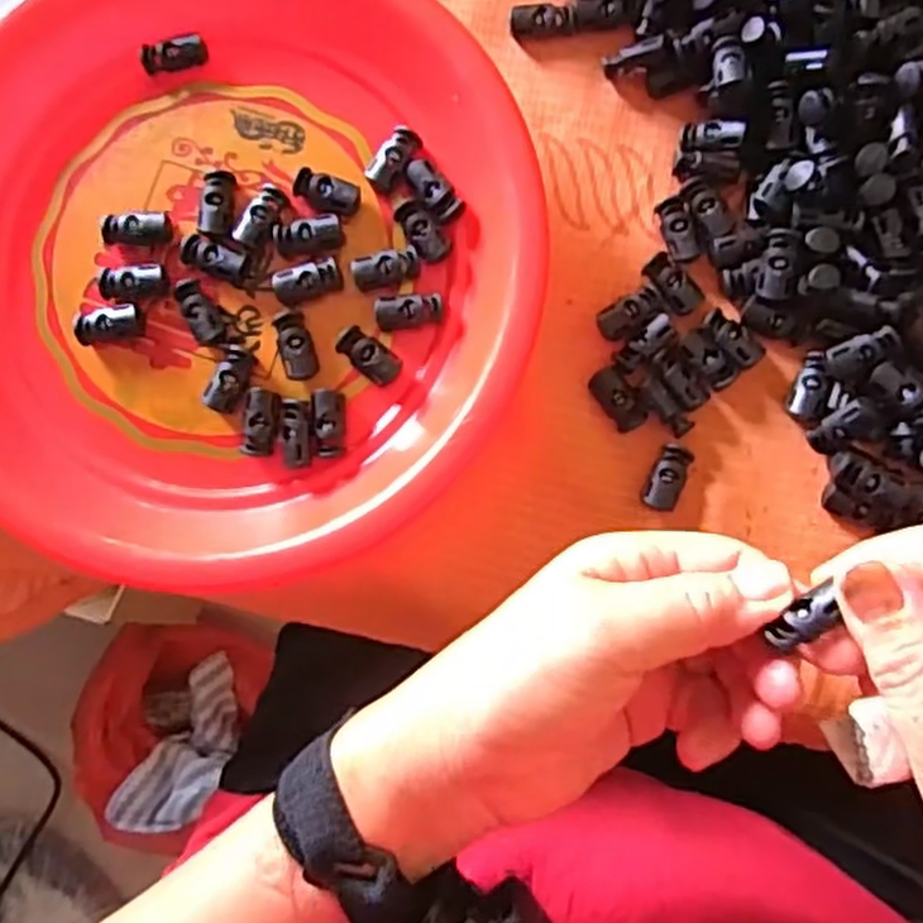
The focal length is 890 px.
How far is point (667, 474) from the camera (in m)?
0.355
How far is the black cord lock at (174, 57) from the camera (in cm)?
37.6
